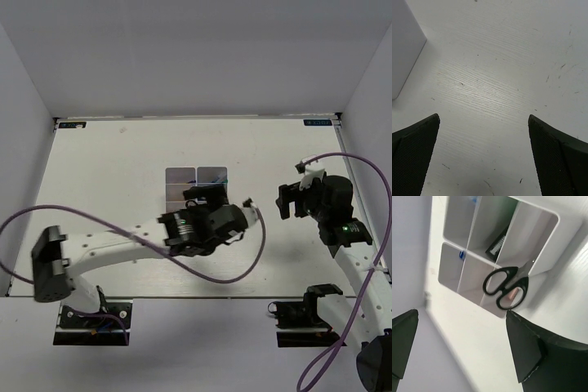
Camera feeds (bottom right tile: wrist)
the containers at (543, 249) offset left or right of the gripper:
right by 4.0 in
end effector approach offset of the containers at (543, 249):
3.7 in
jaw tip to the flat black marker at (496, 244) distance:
5.7 in
